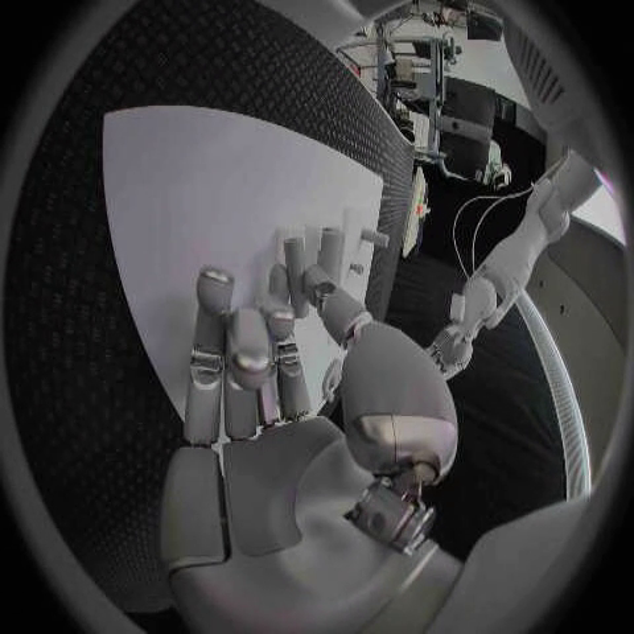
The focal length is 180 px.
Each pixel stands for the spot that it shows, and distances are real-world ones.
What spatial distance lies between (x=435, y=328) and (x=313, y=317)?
160.8cm

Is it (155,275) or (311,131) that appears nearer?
(155,275)

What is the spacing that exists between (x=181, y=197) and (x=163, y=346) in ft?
0.23

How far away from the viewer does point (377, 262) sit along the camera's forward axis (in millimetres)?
398

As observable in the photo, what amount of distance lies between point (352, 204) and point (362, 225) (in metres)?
0.05

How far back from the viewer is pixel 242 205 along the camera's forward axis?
3.97 inches

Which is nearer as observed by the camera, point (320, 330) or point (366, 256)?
point (320, 330)

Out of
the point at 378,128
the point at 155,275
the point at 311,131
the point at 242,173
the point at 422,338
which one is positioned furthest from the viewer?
the point at 422,338

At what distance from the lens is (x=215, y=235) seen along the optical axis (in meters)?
0.09

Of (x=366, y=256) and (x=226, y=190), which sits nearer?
(x=226, y=190)

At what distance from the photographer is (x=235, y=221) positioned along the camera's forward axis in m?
0.10

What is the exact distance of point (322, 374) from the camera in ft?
1.01

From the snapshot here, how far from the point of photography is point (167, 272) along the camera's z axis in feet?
0.25

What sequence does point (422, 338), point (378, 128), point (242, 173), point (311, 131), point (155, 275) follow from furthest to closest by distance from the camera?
point (422, 338)
point (378, 128)
point (311, 131)
point (242, 173)
point (155, 275)

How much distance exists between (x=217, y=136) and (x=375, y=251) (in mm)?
353

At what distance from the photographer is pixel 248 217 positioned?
10.8 centimetres

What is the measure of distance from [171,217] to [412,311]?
1.78m

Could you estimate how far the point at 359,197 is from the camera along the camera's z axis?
0.22 meters

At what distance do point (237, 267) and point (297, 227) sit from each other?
0.207 ft

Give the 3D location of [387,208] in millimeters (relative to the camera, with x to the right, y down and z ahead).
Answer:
(173, -199, 357)

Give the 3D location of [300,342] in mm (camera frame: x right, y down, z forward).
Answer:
(-14, 25, 209)

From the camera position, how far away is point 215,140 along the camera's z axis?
7.1cm

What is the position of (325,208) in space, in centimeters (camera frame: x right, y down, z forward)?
(1.4, -8.9, 16.9)
